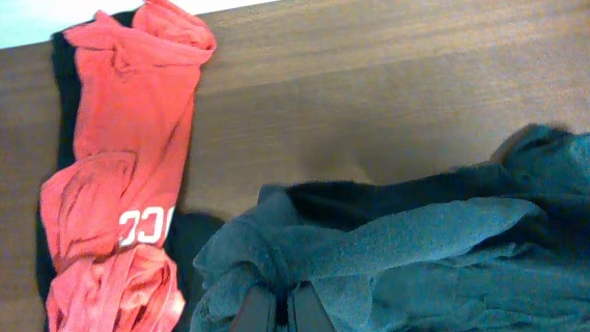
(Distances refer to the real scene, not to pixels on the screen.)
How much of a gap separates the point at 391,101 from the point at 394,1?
0.179m

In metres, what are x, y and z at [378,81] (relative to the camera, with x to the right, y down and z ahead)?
(0.133, -0.134, 0.538)

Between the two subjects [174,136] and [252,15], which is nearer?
[174,136]

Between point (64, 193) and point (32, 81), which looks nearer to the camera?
point (64, 193)

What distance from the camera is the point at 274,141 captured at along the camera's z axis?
0.521 metres

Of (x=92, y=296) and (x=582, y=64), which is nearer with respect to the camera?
(x=92, y=296)

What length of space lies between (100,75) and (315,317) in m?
0.586

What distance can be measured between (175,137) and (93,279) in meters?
0.223

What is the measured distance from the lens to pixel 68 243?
45.8cm

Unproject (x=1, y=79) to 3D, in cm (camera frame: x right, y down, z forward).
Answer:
(-50.4, -14.9, 56.0)

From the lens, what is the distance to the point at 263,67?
548 mm

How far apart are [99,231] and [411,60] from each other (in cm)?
53.3

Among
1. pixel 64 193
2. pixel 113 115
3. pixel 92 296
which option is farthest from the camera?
pixel 113 115

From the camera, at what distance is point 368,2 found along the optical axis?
0.568 m

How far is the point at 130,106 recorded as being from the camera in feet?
1.696

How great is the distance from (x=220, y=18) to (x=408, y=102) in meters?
0.343

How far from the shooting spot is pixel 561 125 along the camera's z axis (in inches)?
20.22

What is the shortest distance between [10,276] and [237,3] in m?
0.556

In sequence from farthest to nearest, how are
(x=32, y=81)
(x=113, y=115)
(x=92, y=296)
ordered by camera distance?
(x=32, y=81)
(x=113, y=115)
(x=92, y=296)

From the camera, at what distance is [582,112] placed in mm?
517

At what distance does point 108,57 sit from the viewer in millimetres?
528

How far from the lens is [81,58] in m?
0.528

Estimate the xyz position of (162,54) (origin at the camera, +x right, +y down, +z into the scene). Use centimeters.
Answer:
(-21.1, -17.7, 52.8)
